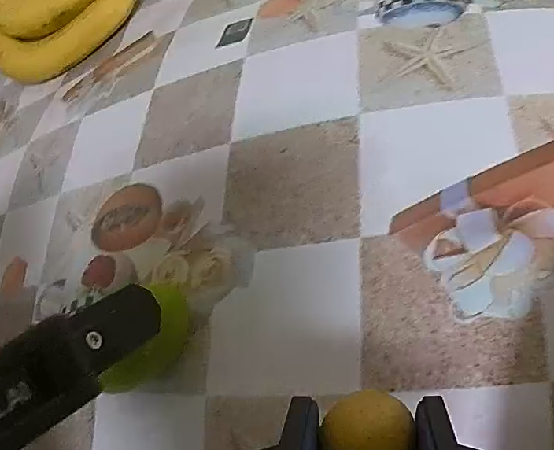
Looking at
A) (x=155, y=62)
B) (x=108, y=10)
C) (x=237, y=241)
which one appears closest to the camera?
(x=237, y=241)

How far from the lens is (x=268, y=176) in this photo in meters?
0.219

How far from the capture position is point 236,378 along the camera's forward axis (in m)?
0.182

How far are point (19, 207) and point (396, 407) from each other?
0.991 ft

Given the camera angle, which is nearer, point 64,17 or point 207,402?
point 207,402

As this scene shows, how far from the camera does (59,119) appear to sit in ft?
1.111

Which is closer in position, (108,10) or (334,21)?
(334,21)

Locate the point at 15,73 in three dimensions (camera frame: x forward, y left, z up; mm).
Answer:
(382, 243, 143)

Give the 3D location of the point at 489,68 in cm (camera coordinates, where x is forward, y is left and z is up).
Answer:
(19.6, -9.3, 7.4)

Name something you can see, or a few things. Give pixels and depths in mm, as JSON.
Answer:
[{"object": "small round yellow-brown fruit", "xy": [368, 438], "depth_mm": 103}]

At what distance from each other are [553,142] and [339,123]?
0.094 meters

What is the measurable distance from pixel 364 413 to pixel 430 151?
0.119m

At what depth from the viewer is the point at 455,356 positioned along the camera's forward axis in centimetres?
15.0

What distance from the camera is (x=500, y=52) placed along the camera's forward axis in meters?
0.198

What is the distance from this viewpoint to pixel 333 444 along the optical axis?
0.106 meters

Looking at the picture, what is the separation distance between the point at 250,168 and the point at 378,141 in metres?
0.061

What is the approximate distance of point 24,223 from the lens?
300 millimetres

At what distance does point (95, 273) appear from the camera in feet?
0.802
